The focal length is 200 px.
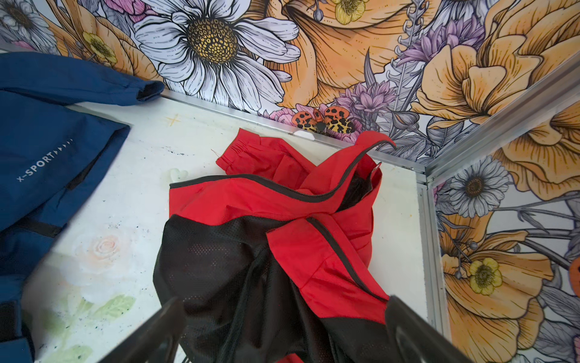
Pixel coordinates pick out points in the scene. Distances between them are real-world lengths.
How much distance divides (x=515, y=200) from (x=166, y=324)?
0.516m

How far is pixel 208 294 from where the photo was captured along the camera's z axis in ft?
0.733

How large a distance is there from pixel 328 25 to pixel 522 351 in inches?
21.20

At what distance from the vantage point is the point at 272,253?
0.261 metres

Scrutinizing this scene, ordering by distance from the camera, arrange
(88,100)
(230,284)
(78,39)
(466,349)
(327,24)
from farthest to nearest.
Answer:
1. (78,39)
2. (88,100)
3. (466,349)
4. (327,24)
5. (230,284)

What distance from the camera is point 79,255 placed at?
323 millimetres

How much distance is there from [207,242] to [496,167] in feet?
1.733

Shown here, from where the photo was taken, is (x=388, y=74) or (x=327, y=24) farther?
(x=388, y=74)

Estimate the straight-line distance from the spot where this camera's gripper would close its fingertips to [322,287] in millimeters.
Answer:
165

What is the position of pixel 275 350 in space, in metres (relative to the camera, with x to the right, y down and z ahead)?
(-0.010, 0.168, 0.229)

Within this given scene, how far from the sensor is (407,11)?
290 millimetres

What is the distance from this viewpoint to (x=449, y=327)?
0.400 m

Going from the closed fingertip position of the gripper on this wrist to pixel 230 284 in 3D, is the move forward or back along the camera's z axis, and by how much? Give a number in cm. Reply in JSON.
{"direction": "forward", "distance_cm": 14.2}

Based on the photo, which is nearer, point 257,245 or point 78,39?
point 257,245

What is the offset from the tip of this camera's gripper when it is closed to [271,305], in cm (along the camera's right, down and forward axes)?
(-1.5, 7.8, 14.9)

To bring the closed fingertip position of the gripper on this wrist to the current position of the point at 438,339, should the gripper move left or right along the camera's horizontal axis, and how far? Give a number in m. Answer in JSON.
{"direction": "right", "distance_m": 0.051}

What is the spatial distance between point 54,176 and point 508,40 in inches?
28.90

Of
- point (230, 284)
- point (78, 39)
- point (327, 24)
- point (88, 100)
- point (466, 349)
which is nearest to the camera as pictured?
point (230, 284)

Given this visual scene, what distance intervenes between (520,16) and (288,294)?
1.495 ft

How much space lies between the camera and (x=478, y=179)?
1.378ft

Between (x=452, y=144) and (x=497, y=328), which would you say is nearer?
(x=497, y=328)

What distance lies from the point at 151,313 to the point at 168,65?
46.3 centimetres

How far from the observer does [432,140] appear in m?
0.465

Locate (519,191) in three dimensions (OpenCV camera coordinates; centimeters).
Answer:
(39.9, -0.1, 34.5)

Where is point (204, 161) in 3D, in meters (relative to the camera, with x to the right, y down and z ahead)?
(-0.166, -0.056, 0.422)

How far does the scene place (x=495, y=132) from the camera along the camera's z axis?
38.4 centimetres

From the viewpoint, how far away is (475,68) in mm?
328
